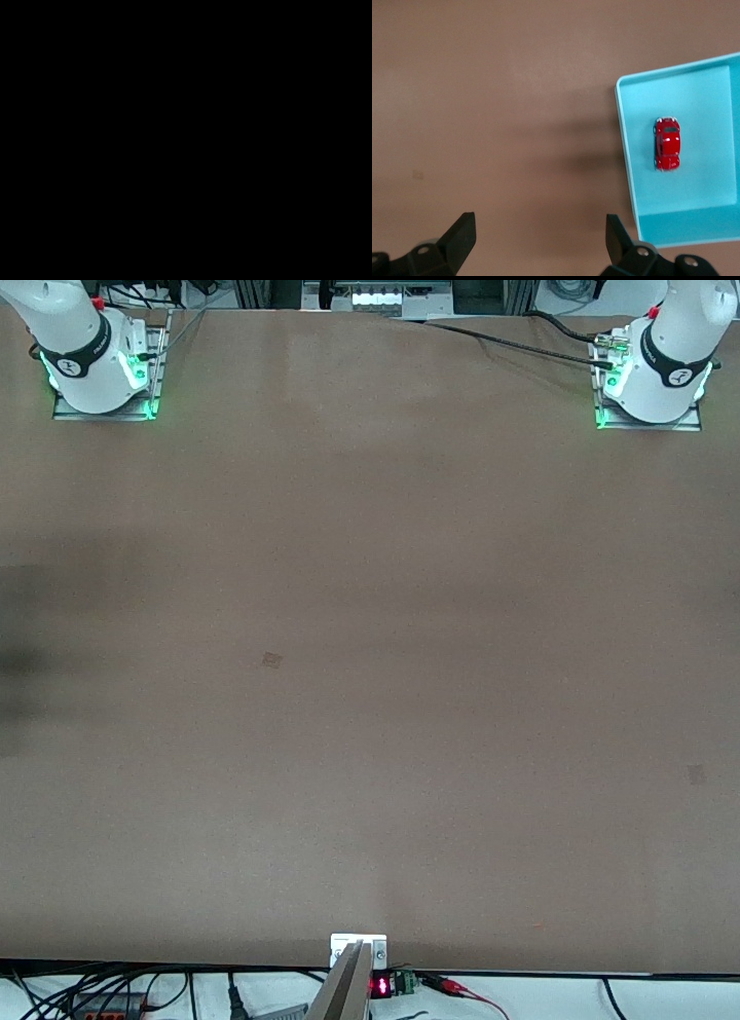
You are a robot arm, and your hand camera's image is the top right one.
- What's the physical length of the toy located at 667,143 (millimetres)? Return JSON.
- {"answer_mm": 108}
- Please report the distance between the lens and the toy located at 667,143. Give it in millimetres. Return JSON.
- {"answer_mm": 434}
- Looking at this photo, what's the depth of the blue box located at 626,155 (millimetres)? Return JSON.
- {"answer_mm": 424}
- Say how far the blue box located at 626,155 is from the toy located at 667,143. Give it in millimetres. Return JSON.
- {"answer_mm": 89}
